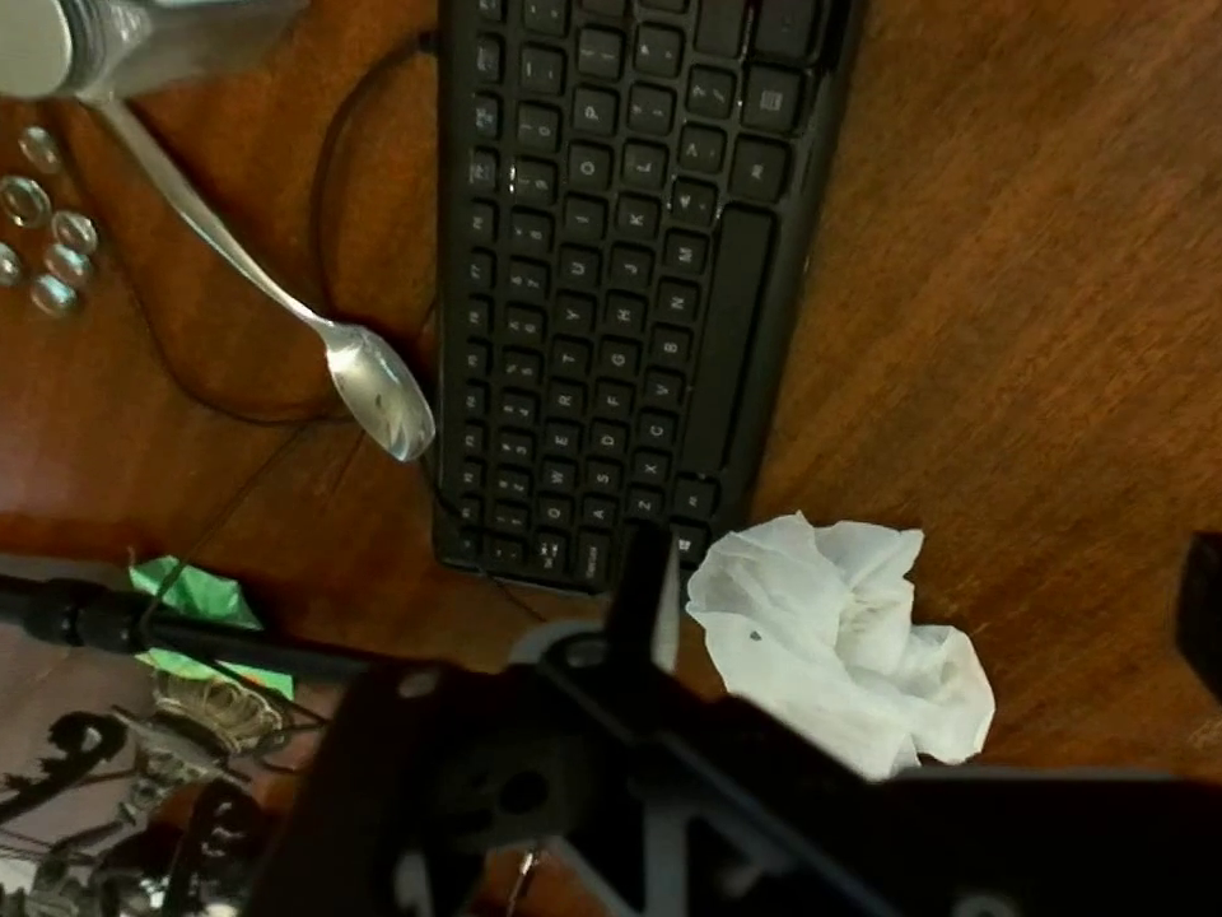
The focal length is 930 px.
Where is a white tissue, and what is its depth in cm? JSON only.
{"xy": [873, 683], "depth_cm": 40.5}
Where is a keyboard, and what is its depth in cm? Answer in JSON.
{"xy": [642, 112], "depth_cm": 31.8}
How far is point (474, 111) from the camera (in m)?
0.326
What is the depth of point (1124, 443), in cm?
36.5
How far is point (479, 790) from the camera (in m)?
0.111
